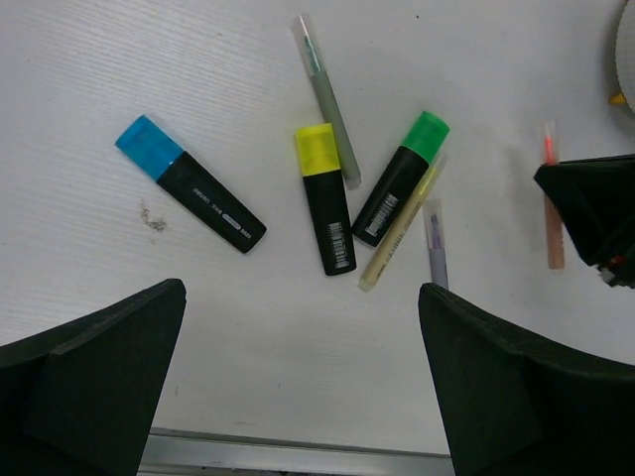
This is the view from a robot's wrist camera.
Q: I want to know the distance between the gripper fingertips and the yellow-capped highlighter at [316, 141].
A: ~5.5 inches
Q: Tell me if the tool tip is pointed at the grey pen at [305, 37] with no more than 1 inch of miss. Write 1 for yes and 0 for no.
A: 1
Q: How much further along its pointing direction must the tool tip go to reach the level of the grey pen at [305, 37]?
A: ~7.6 inches
